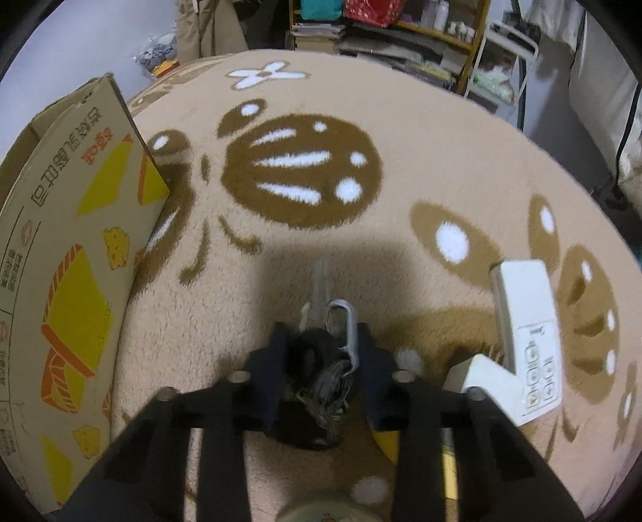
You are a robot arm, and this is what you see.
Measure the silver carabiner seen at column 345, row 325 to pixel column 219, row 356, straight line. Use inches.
Around 2.7 in, point to point.
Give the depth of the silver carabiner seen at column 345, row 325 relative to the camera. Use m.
The silver carabiner seen at column 345, row 325 sits about 0.115 m away.
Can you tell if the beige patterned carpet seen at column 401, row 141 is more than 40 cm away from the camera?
no
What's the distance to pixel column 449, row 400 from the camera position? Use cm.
Its depth is about 6.5 cm.
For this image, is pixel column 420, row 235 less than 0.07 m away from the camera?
no
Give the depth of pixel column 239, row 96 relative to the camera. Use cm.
The camera is 20.1 cm from pixel column 239, row 96.
